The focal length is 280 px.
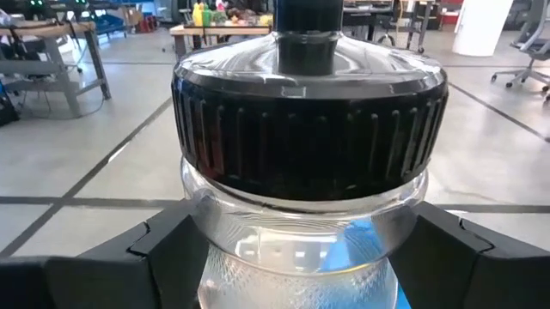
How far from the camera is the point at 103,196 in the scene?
177.9 cm

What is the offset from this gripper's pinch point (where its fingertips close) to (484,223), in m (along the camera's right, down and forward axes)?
(1.224, 0.402, 1.510)

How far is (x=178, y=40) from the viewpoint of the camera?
106.97 inches

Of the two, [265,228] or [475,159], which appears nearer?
[265,228]

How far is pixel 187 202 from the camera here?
0.267 feet

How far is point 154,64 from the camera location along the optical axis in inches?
177.60

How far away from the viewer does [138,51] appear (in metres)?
5.072

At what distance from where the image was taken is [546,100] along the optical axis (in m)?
3.281

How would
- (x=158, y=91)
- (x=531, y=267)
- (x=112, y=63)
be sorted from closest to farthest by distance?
(x=531, y=267), (x=158, y=91), (x=112, y=63)

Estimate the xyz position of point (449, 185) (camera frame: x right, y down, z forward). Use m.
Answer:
(1.223, 0.237, 1.931)

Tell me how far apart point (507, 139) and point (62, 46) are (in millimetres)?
4498

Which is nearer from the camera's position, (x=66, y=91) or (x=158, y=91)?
(x=66, y=91)

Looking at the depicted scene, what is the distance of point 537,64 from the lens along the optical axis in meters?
4.342

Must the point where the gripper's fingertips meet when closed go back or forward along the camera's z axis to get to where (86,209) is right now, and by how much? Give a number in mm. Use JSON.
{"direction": "forward", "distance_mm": 1567}

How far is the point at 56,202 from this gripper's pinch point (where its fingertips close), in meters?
2.144

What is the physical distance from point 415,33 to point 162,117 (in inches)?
221.38

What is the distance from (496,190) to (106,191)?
261.2 cm

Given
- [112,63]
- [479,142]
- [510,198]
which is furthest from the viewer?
[112,63]

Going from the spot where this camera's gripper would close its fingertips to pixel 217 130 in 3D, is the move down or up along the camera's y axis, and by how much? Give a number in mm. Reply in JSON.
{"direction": "up", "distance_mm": 23}

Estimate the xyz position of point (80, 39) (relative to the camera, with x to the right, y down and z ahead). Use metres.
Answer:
(-2.254, -1.319, 3.235)

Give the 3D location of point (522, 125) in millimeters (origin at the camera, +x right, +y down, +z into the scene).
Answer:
(2461, -257, 2736)

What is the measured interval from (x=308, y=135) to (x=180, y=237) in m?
0.043

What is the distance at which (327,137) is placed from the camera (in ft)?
0.194

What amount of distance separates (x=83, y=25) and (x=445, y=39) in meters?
6.880

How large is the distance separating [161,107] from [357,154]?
3.293 meters

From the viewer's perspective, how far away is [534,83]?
3.829 metres

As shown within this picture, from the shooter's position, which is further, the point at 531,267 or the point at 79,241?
the point at 79,241
